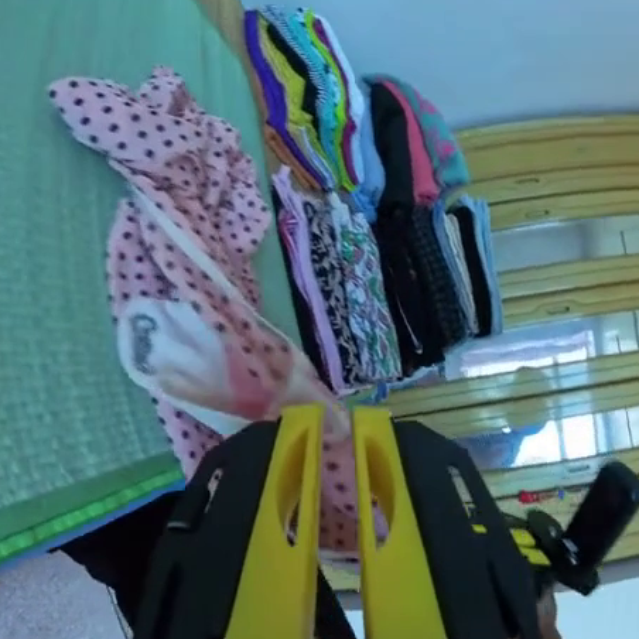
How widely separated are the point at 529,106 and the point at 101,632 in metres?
2.335

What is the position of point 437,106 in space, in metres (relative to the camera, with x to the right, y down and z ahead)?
(0.468, -0.910, 1.538)

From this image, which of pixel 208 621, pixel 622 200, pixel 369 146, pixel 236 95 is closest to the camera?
pixel 208 621

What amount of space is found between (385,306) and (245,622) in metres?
0.941

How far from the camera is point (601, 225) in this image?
57.92 inches

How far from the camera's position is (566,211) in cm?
150.4

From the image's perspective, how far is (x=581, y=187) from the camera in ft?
4.886

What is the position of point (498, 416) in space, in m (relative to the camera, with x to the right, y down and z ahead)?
(0.758, 0.382, 1.537)

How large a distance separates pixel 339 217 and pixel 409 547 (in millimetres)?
778

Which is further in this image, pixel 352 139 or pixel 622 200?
pixel 622 200

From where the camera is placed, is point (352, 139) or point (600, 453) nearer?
point (352, 139)

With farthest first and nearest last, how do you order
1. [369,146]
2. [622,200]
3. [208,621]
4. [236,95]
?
[622,200] > [369,146] > [236,95] > [208,621]

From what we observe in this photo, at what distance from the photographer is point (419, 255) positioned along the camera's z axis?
3.916 ft

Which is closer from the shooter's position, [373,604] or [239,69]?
[373,604]

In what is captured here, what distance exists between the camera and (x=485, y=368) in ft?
5.157

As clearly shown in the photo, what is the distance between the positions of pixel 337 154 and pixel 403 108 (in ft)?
1.562

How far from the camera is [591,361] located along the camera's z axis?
4.740 ft

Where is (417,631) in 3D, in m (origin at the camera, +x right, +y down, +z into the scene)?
(0.017, 0.052, 0.052)

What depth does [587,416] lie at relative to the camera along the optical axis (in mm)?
1424

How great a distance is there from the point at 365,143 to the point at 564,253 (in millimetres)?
1003

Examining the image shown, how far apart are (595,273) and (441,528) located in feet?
5.988

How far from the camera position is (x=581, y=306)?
1479 millimetres

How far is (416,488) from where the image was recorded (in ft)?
0.276
